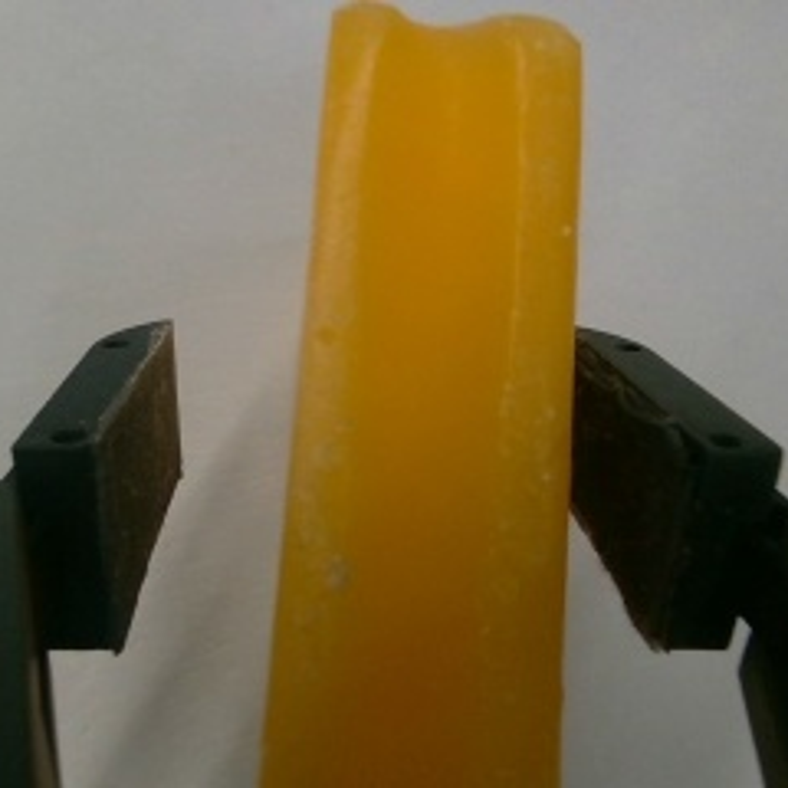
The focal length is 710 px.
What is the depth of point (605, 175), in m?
0.146
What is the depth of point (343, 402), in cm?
7.3
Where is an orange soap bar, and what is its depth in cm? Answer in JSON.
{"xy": [421, 566], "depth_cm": 7.3}
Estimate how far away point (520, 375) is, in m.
0.075
